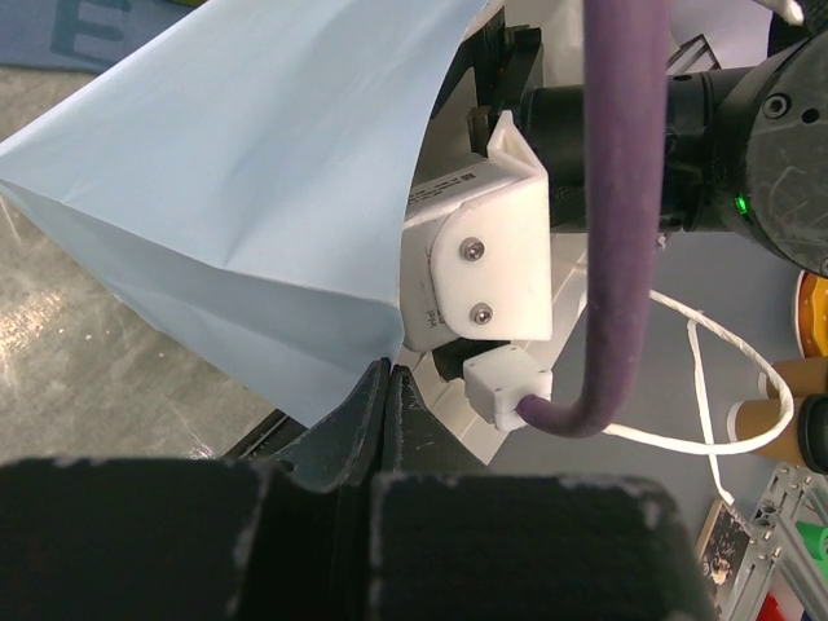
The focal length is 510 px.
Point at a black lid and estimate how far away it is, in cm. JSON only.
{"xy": [811, 432], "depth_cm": 54.9}
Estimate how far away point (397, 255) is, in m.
0.123
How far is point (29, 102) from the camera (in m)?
0.321
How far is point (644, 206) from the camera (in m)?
0.066
